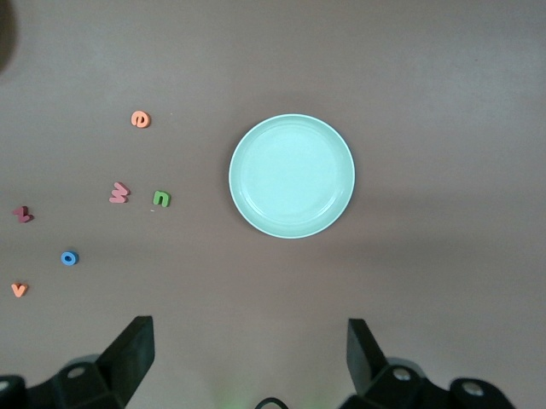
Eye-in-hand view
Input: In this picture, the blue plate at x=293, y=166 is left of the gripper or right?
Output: Right
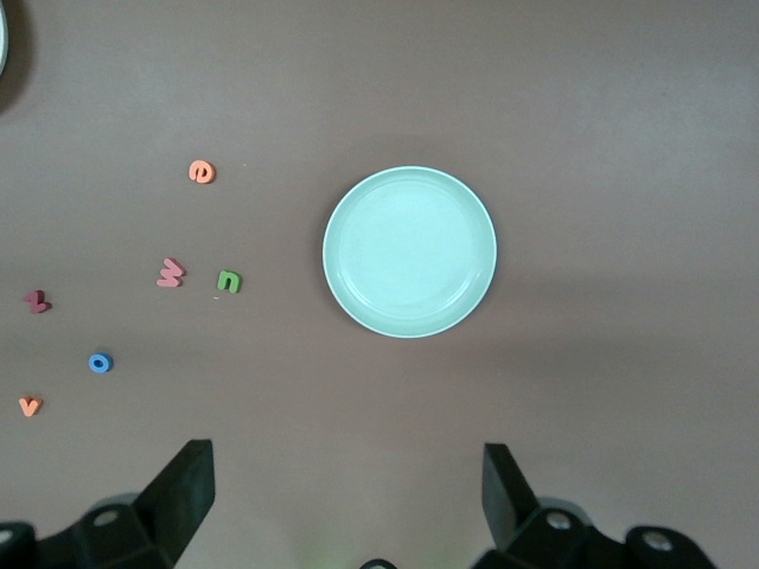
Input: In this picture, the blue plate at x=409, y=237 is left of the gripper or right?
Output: Right
